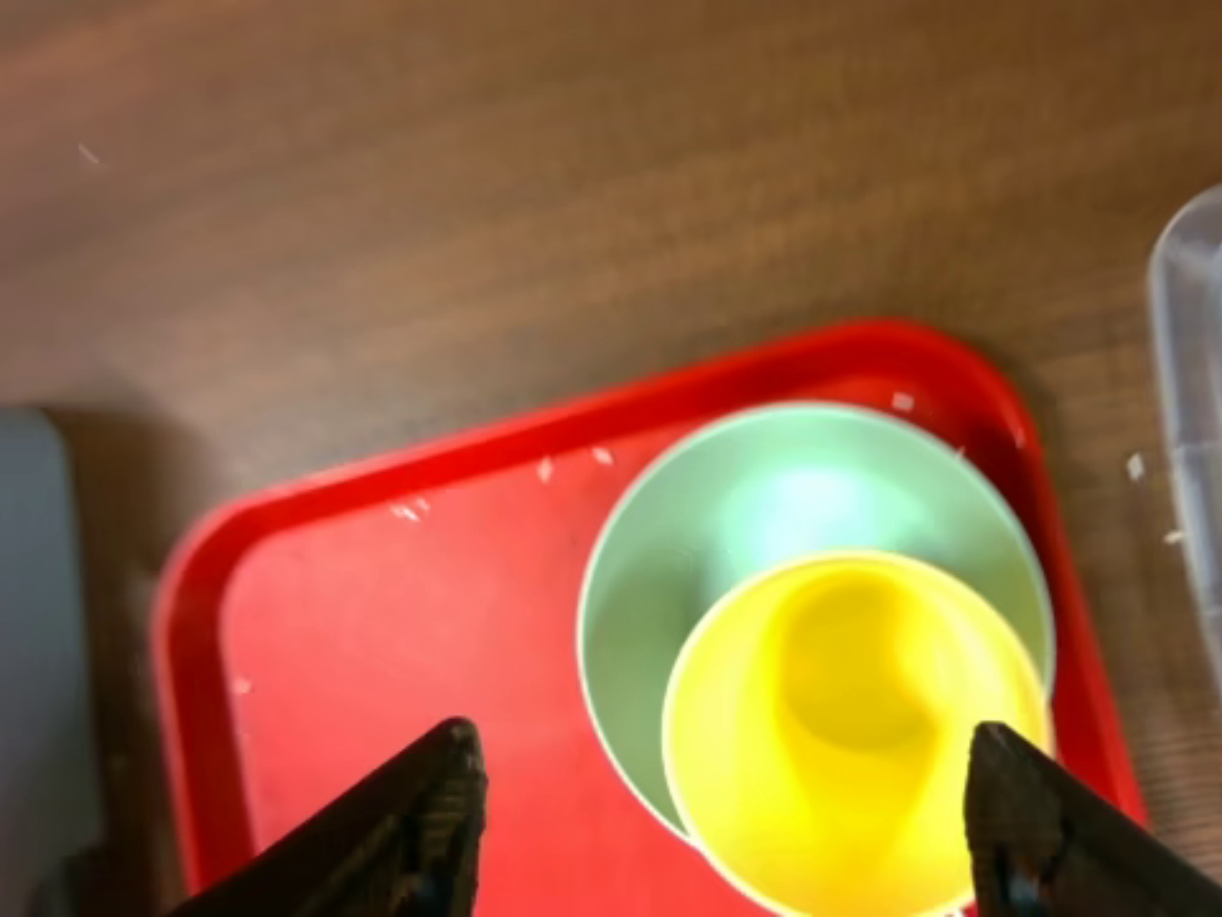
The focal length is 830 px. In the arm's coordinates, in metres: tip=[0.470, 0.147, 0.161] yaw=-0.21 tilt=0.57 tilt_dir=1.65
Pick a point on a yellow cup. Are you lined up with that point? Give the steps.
Yellow cup: at (851, 661)
Spot straight below the gripper: (816, 633)
Offset right in the picture ≈ 0.010 m
Offset up in the picture ≈ -0.008 m
Picture right, in the arm's axes = (cos(yaw), sin(yaw)) = (cos(-0.21), sin(-0.21)) = (0.978, -0.208)
Picture up, in the arm's axes = (-sin(yaw), cos(yaw)) = (0.208, 0.978)
Move = offset right × picture right + offset up × picture up = 0.010 × (0.978, -0.208) + (-0.008) × (0.208, 0.978) = (0.008, -0.010) m
Target = tip + move = (0.470, 0.147) + (0.008, -0.010) = (0.478, 0.137) m
Length of the move = √(0.008² + (-0.010)²) = 0.013 m
Lined up (within 0.02 m)? 0.013 < 0.02, so yes
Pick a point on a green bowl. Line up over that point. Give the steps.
Green bowl: at (800, 480)
Spot straight below the gripper: (816, 633)
Offset right in the picture ≈ -0.004 m
Offset up in the picture ≈ 0.044 m
Picture right, in the arm's axes = (cos(yaw), sin(yaw)) = (cos(-0.21), sin(-0.21)) = (0.978, -0.208)
Picture up, in the arm's axes = (-sin(yaw), cos(yaw)) = (0.208, 0.978)
Move = offset right × picture right + offset up × picture up = -0.004 × (0.978, -0.208) + 0.044 × (0.208, 0.978) = (0.005, 0.044) m
Target = tip + move = (0.470, 0.147) + (0.005, 0.044) = (0.475, 0.191) m
Length of the move = √(0.005² + 0.044²) = 0.044 m
Lined up already (within 0.02 m)? 0.044 ≥ 0.02, so no
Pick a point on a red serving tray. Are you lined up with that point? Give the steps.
Red serving tray: at (365, 615)
Spot straight below the gripper: (816, 633)
Offset right in the picture ≈ -0.157 m
Offset up in the picture ≈ 0.000 m
Picture right, in the arm's axes = (cos(yaw), sin(yaw)) = (cos(-0.21), sin(-0.21)) = (0.978, -0.208)
Picture up, in the arm's axes = (-sin(yaw), cos(yaw)) = (0.208, 0.978)
Move = offset right × picture right + offset up × picture up = -0.157 × (0.978, -0.208) + 0.000 × (0.208, 0.978) = (-0.154, 0.033) m
Target = tip + move = (0.470, 0.147) + (-0.154, 0.033) = (0.316, 0.180) m
Length of the move = √((-0.154)² + 0.033²) = 0.157 m
Lined up (within 0.02 m)? 0.157 ≥ 0.02, so no
